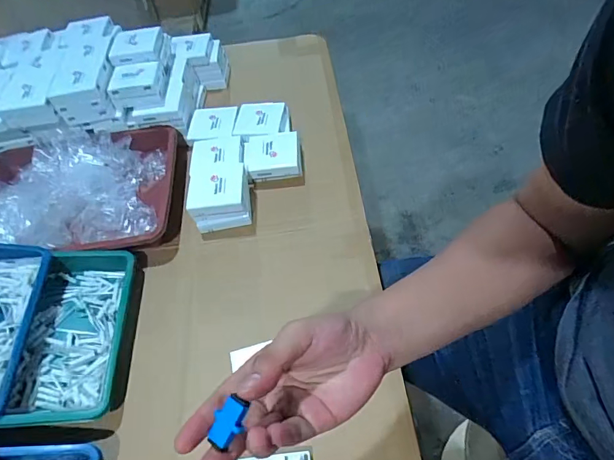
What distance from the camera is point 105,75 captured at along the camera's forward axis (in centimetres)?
70.8

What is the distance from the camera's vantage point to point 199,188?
639 mm

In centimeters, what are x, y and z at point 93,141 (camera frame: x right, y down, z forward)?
(-37.9, -15.7, 72.8)

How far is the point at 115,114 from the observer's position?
0.73m

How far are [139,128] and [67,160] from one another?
13.3 cm

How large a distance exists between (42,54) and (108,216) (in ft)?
1.11

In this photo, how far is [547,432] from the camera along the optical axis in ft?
1.32

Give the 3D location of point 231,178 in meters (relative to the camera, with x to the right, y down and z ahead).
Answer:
(-0.117, -0.080, 0.642)

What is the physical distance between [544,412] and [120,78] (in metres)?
0.77

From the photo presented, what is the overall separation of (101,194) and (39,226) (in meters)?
0.10

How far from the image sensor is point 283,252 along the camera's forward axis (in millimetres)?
629

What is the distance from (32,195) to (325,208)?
467 millimetres

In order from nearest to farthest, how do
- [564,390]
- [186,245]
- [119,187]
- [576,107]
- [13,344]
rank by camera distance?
[576,107], [564,390], [13,344], [186,245], [119,187]

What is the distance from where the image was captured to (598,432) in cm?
34.1

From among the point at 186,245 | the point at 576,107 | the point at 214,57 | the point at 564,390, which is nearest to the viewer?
the point at 576,107

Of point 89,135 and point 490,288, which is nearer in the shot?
point 490,288

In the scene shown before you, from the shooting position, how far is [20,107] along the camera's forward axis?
668 mm

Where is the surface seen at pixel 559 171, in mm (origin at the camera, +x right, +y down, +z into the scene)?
(223, -52, 374)

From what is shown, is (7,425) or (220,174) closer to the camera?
(7,425)

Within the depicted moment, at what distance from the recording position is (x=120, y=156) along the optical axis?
2.361 feet

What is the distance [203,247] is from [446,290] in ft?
1.29

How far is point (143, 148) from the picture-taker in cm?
76.1
